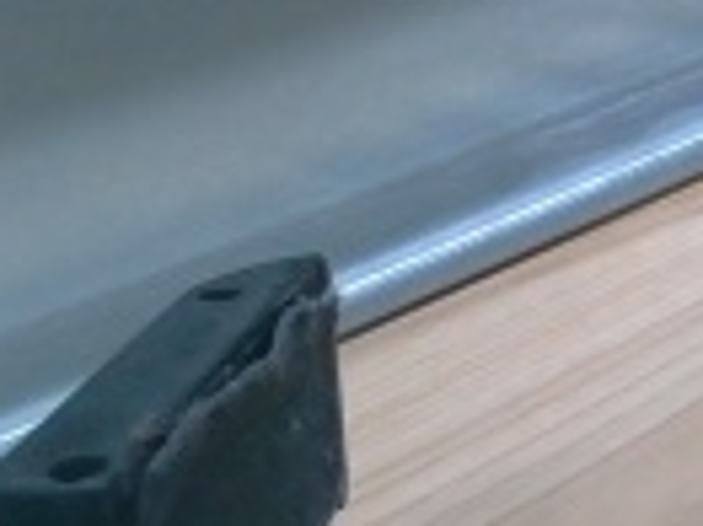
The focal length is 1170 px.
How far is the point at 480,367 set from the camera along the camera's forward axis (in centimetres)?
18.3

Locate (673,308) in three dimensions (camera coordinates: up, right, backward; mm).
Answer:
(-7, 53, -186)

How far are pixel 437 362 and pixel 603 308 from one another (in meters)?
0.03

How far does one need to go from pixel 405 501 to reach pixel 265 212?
0.228 ft

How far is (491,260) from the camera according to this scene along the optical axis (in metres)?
0.20

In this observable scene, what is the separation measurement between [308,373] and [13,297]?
4.81 inches

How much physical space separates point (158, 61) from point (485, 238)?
0.09 m

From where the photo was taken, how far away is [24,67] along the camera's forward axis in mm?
263

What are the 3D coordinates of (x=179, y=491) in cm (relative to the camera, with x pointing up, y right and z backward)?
(-1.4, -1.0, -7.8)

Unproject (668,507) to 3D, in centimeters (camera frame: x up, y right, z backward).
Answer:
(-3.4, 4.4, -15.8)

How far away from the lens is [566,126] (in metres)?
0.22

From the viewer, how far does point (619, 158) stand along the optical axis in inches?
8.39

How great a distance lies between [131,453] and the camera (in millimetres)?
74

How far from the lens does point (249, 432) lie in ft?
0.29

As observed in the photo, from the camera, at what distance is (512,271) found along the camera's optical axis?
199 millimetres

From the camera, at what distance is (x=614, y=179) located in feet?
0.68
